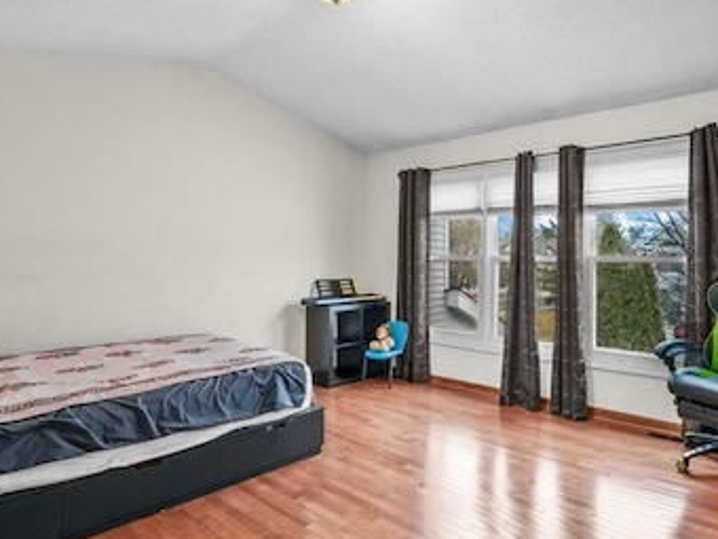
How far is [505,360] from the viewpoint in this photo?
175 inches

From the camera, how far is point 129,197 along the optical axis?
469 cm

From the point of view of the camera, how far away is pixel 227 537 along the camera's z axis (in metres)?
2.65

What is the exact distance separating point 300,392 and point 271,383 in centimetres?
22

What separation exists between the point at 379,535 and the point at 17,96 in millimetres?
3854

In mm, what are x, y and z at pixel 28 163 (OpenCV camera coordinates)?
(-2258, -758, 4315)

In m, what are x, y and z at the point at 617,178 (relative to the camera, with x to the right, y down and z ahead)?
(2.00, -0.70, 3.82)

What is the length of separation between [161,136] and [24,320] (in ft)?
5.52

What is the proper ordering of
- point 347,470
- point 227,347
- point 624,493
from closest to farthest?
point 624,493 < point 347,470 < point 227,347

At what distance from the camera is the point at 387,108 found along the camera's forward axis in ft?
15.8

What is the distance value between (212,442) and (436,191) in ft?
10.4

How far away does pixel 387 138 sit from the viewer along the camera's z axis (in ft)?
17.9

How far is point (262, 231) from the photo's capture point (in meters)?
5.35

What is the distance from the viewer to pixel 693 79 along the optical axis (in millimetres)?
3191

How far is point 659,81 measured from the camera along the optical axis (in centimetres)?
332

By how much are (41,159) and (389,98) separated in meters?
2.60

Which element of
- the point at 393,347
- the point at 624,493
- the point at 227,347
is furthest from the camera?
the point at 393,347

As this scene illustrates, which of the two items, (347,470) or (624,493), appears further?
(347,470)

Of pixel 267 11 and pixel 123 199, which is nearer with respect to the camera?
pixel 267 11

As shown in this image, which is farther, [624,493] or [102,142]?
[102,142]

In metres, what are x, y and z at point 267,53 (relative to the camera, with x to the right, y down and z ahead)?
(-0.67, -1.70, 4.40)

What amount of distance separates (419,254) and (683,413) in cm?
284

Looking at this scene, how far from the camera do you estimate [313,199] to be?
18.7 feet
